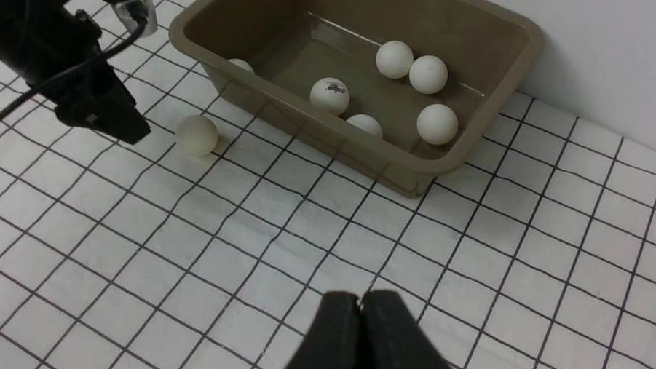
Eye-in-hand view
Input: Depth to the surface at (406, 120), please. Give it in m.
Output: approximately 0.686 metres
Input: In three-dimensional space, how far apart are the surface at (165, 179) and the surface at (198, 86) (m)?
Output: approximately 0.130 metres
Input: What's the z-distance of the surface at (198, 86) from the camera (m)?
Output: approximately 0.719 metres
